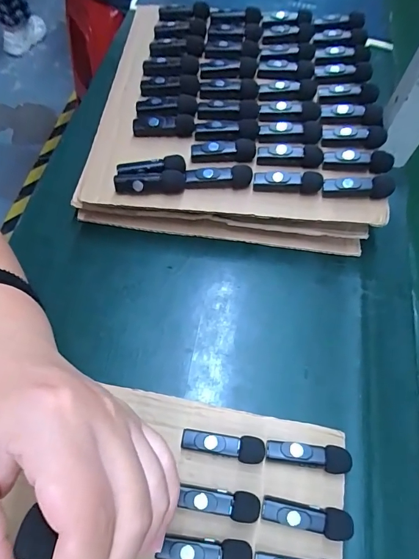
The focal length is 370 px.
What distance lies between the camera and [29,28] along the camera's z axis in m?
1.754

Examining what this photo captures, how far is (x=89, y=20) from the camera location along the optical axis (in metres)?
1.115

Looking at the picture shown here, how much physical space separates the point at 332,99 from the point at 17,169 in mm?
1325

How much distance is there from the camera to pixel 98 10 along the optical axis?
108.7 cm

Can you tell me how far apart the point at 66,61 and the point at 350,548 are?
77.29 inches

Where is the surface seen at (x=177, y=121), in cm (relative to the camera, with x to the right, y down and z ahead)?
(-3.3, -15.9, 39.3)

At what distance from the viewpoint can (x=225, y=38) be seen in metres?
0.472

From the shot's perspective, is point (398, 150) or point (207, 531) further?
point (398, 150)

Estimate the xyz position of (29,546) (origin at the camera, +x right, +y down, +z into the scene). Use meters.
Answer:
(-0.065, 0.096, 0.125)

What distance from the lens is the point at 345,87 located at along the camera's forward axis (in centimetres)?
42.0

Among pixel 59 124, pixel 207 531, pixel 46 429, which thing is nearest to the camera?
pixel 46 429

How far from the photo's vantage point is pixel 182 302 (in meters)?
0.354

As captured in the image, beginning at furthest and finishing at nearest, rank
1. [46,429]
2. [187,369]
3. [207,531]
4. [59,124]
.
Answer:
1. [59,124]
2. [187,369]
3. [207,531]
4. [46,429]

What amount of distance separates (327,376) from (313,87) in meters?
0.318

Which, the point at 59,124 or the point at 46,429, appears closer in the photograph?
the point at 46,429

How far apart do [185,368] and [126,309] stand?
8.4 cm

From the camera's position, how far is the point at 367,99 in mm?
407

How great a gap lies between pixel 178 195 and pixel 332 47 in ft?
0.914

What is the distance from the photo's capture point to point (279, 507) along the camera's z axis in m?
0.249

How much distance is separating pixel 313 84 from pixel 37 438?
1.460 feet

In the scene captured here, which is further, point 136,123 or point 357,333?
point 136,123

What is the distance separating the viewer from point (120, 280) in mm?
366

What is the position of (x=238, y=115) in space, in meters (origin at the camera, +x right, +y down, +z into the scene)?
(0.031, -0.170, 0.405)
